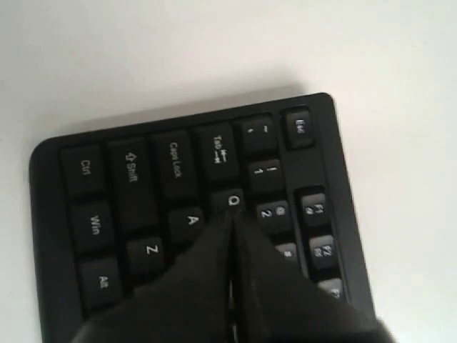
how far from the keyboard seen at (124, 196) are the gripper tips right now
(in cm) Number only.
5.7
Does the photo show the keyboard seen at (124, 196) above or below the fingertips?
above
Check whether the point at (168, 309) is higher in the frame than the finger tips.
no
